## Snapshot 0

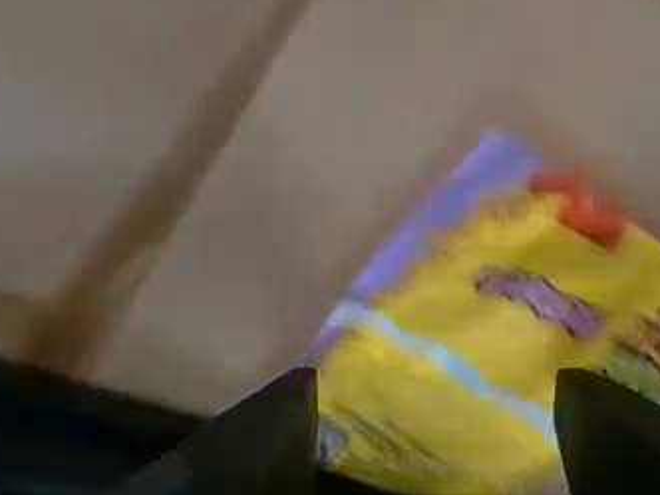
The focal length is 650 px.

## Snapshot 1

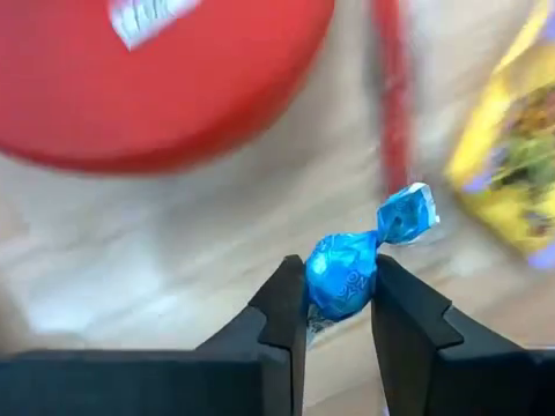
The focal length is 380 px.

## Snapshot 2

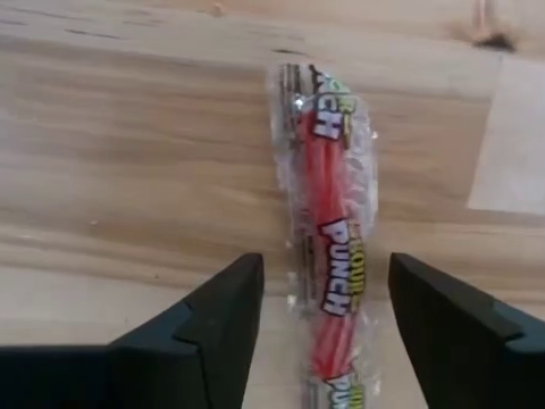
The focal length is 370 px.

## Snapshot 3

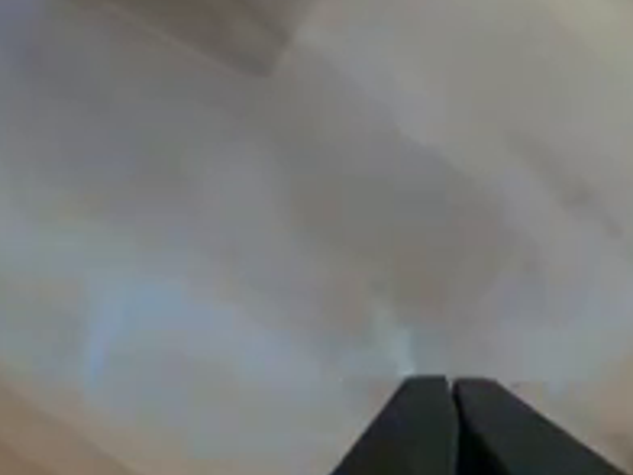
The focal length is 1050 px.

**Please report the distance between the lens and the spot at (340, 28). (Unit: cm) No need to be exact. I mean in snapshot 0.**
It's roughly 8cm from the lens.

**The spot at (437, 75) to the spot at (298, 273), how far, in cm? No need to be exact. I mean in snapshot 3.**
It comes to 6cm.

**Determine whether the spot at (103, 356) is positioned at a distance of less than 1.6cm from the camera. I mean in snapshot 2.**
no

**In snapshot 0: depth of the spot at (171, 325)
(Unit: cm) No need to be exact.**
Roughly 12cm.

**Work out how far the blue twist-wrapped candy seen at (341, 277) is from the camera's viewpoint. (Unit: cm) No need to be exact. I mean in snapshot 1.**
I'd estimate 9cm.

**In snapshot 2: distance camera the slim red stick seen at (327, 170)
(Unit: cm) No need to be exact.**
The depth is 9cm.

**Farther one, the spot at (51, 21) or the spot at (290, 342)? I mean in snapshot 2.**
The more distant is the spot at (290, 342).

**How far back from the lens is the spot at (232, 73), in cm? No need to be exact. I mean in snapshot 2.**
Maybe 9cm.

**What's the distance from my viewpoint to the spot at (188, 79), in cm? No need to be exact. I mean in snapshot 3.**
About 26cm from the camera.

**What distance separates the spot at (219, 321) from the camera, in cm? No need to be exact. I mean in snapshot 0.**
It's roughly 12cm from the lens.

